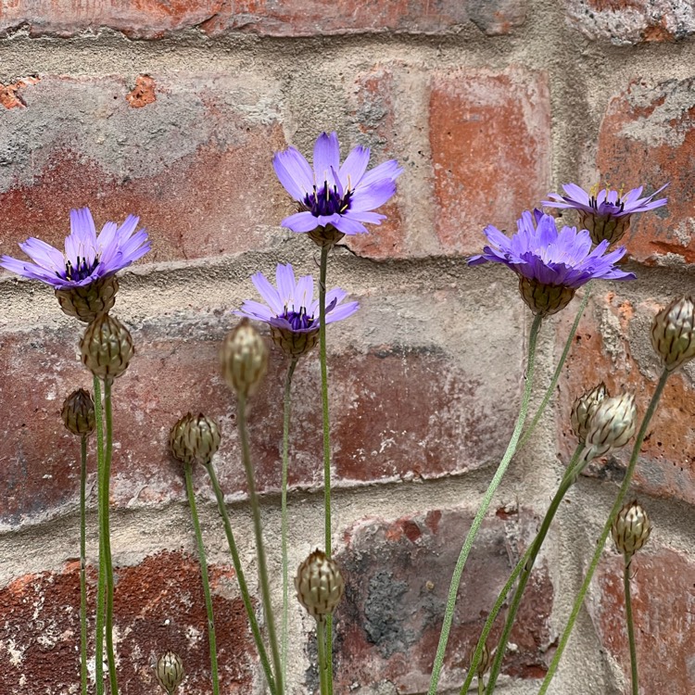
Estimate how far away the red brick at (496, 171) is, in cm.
73.7
